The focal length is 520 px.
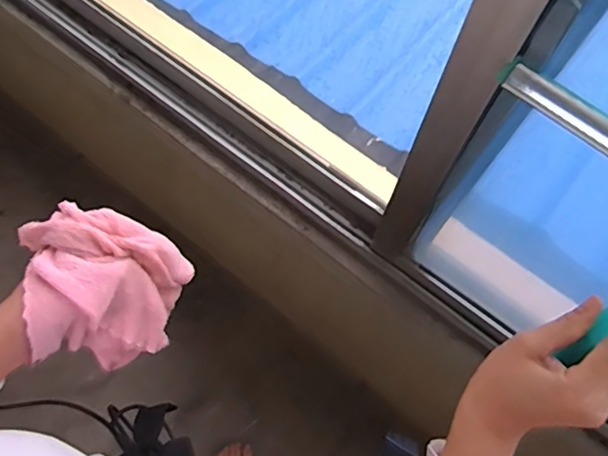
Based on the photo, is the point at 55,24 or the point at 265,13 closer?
the point at 55,24

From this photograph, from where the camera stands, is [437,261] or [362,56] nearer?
[437,261]

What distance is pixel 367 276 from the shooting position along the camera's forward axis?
77.9 centimetres

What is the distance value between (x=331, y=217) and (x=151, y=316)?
0.371 metres

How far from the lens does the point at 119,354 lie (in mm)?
482

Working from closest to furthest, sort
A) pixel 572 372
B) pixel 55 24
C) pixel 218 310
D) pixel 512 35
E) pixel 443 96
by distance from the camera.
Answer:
pixel 512 35
pixel 572 372
pixel 443 96
pixel 55 24
pixel 218 310

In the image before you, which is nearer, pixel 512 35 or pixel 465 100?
pixel 512 35

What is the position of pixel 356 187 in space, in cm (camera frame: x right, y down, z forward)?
(7.5, -5.9, 74.7)

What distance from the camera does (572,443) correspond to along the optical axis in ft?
2.450

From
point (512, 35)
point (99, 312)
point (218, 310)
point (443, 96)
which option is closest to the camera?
point (512, 35)

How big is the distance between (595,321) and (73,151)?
160.5cm

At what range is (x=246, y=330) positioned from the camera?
5.052 feet

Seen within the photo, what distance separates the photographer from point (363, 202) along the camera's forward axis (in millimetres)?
751

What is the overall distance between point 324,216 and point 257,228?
1.025 ft

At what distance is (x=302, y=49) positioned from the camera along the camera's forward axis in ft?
5.440

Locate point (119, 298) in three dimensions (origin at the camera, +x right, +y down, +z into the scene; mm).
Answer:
(-163, 63, 463)

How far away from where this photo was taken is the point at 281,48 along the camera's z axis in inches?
65.23

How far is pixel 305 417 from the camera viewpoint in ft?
4.791

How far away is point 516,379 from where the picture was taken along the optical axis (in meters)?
0.385

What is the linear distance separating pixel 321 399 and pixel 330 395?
0.027 meters

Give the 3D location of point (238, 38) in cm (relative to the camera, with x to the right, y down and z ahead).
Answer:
(-20.4, -58.6, 161.8)

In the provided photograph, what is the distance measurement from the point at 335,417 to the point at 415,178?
1.092m

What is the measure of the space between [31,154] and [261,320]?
34.98 inches
